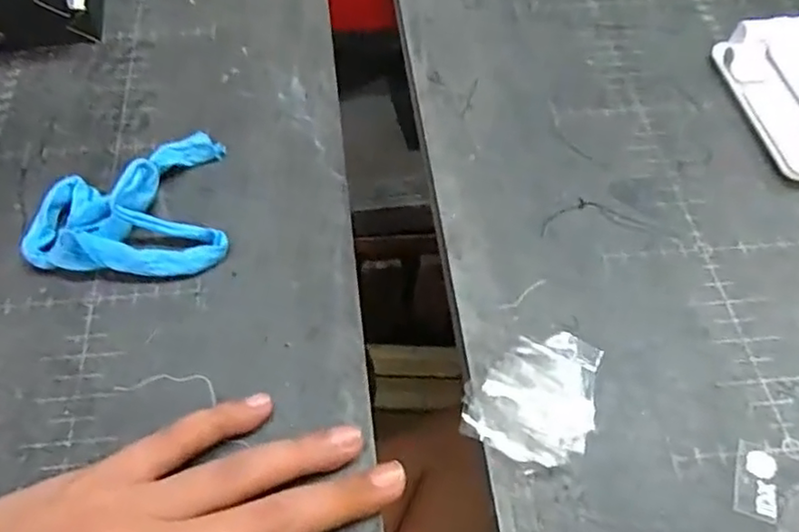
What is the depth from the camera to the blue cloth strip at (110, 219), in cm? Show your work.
Edges: (19, 244), (228, 242)
Real span across the line of sight ≈ 10.4 cm
Span in pixels = sqrt((228 - 19)^2 + (244 - 242)^2) = 209 px
Focal length ≈ 640 px
Distance from the camera = focal length * real span / span in pixels = 640 * 10.4 / 209 = 31.8 cm
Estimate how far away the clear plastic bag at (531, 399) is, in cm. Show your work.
Edges: (462, 408), (596, 408)
Real span across the line of sight ≈ 5.6 cm
Span in pixels = 596 - 462 = 134 px
Distance from the camera = focal length * real span / span in pixels = 640 * 5.6 / 134 = 26.7 cm
